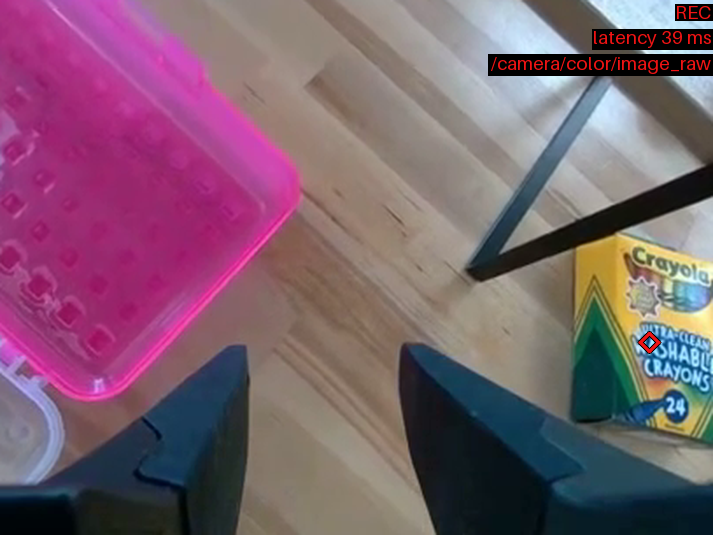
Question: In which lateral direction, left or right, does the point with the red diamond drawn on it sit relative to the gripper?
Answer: right

